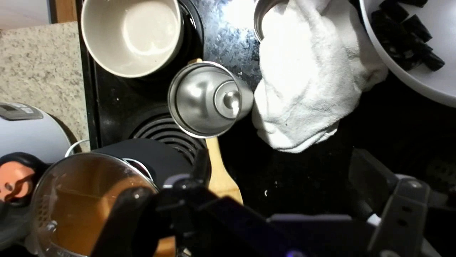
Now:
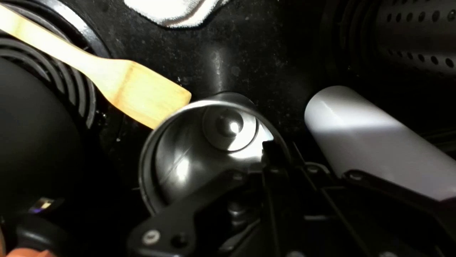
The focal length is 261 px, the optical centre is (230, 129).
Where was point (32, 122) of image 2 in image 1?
hidden
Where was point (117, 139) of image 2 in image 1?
hidden
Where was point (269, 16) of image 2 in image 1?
[345, 156]
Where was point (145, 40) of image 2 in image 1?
[261, 155]
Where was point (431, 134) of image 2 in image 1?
out of view
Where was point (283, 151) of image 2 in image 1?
on the gripper
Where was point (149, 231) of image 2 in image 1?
on the gripper
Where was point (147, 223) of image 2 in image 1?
on the gripper
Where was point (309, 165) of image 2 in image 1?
on the gripper
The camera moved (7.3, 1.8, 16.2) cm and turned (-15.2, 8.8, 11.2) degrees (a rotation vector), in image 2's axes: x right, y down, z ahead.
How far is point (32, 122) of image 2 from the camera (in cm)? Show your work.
Match in image 1: hidden, so can't triangulate
Depth ~ 23.9 cm
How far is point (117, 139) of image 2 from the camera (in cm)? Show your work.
Match in image 1: hidden, so can't triangulate
Depth ~ 32.6 cm
